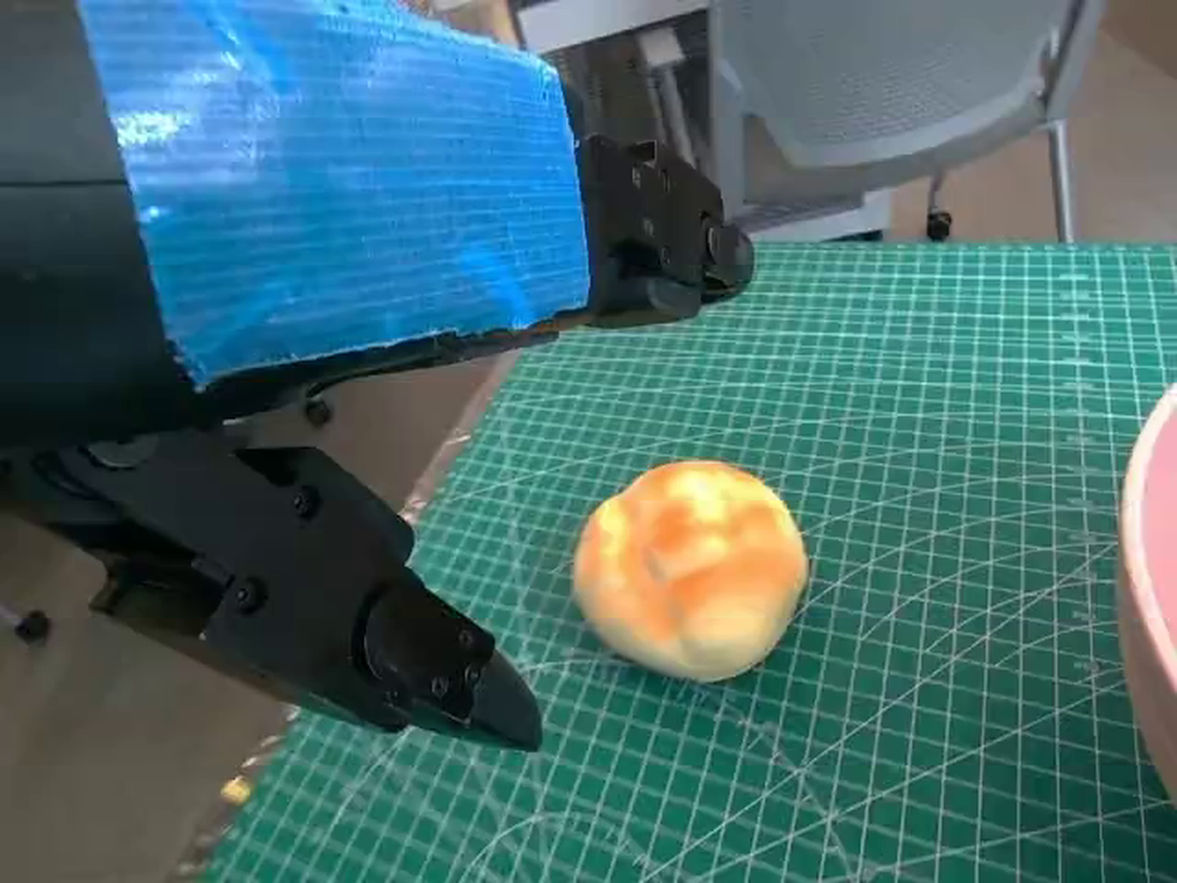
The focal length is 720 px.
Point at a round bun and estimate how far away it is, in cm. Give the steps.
Position in the image: (690, 571)
Edges: (586, 519), (792, 613)
Apparent size = √((792 − 586)² + (613 − 519)²) = 226 px
Physical size ≈ 7.4 cm
Distance = focal length × physical size / apparent size = 720 × 7.4 / 226 = 23.6 cm
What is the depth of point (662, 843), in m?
0.215
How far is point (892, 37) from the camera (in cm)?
81.7
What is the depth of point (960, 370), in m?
0.309
